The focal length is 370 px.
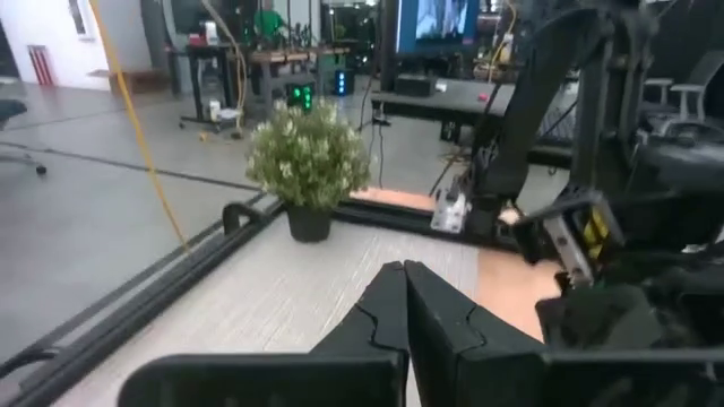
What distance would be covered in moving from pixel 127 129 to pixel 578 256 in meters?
4.997

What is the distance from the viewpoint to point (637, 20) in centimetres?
30.4

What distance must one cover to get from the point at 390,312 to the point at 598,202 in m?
0.196

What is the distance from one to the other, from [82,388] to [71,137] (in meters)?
4.599

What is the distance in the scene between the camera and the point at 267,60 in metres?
4.346

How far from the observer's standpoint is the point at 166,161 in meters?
3.339

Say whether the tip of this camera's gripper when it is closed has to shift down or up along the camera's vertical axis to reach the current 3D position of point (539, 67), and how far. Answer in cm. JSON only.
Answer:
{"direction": "up", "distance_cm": 18.5}

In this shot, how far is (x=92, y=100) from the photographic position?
204.74 inches

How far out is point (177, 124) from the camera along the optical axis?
4460mm

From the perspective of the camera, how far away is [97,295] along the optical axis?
167.6 cm

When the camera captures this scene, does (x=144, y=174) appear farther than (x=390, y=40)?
Yes

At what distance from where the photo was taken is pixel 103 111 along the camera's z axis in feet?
15.842

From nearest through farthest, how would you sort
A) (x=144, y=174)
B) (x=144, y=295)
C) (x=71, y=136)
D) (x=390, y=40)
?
(x=144, y=295), (x=390, y=40), (x=144, y=174), (x=71, y=136)

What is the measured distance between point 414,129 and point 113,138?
10.911 feet

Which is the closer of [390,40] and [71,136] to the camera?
[390,40]

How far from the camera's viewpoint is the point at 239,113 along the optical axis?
164.21 inches

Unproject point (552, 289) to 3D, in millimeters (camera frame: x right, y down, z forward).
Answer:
(262, 116, 508)

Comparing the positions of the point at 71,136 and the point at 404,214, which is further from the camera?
the point at 71,136

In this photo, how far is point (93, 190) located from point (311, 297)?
2968 millimetres

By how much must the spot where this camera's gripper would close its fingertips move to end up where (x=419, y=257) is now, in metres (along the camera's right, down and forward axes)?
(0.074, 0.058, 0.457)

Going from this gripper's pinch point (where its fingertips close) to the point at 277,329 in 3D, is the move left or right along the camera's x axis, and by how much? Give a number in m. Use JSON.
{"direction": "left", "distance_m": 0.110}

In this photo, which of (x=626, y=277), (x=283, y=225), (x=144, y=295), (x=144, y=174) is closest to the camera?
(x=626, y=277)

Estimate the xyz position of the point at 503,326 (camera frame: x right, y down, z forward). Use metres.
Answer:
(0.025, 0.021, 0.066)

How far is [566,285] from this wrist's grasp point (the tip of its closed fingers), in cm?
16.2

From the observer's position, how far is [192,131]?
423.3 cm

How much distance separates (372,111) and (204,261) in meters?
0.819

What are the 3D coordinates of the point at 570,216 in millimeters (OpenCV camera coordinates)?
(128, 6, 227)
